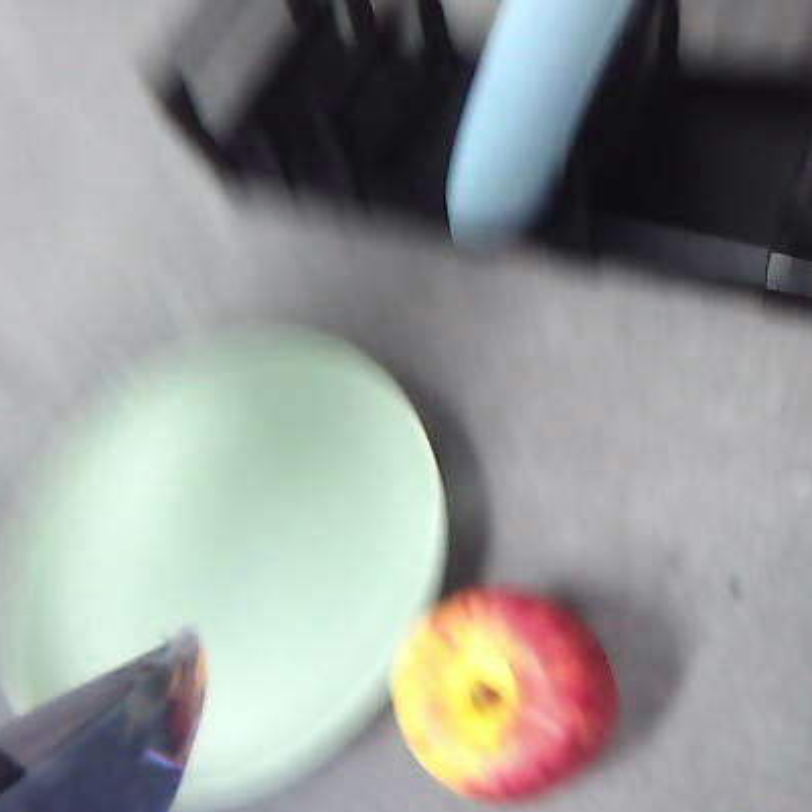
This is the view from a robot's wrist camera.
- Could a parallel gripper set to 4.6 inches close around the apple located at (x=503, y=695)? (Y/N)
- Y
